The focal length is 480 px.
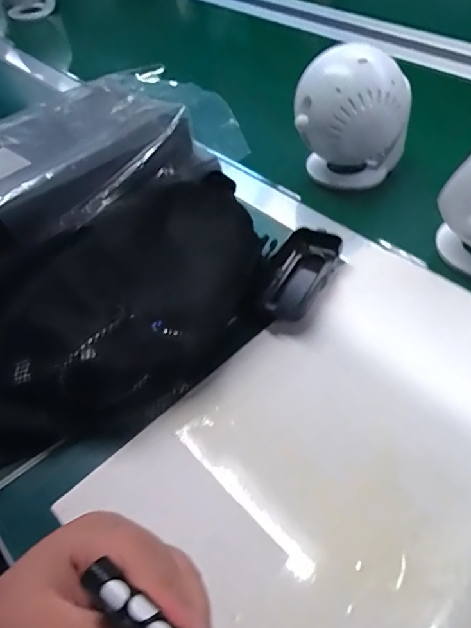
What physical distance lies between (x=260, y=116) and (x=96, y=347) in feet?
6.333

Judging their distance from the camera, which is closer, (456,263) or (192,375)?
(192,375)

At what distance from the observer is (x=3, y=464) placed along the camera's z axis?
0.341m

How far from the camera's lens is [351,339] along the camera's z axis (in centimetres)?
39.7

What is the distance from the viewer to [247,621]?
260 millimetres

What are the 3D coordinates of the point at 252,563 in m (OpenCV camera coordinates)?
(0.011, 0.149, 0.284)

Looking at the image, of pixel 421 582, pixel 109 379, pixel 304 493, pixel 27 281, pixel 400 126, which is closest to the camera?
pixel 421 582

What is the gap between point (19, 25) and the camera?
1058 mm

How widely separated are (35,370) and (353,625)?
25.9 cm

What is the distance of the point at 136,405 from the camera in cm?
36.3

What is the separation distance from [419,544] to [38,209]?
37.2 centimetres

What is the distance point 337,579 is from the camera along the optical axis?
10.67 inches

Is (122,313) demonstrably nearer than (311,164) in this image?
Yes

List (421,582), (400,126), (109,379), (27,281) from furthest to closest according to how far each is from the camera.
(400,126) → (27,281) → (109,379) → (421,582)

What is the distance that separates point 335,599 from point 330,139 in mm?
408

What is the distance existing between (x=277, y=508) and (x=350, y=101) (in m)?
0.372

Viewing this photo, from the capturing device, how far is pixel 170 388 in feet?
1.213

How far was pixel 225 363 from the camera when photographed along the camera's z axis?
38.3 cm

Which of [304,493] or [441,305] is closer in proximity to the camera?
[304,493]

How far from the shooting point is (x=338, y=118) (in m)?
0.464

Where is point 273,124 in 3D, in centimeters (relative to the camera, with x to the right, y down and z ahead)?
(17.0, -82.0, 208.9)

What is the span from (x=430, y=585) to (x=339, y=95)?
1.360ft

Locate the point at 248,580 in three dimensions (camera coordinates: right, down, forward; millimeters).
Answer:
(8, 155, 277)
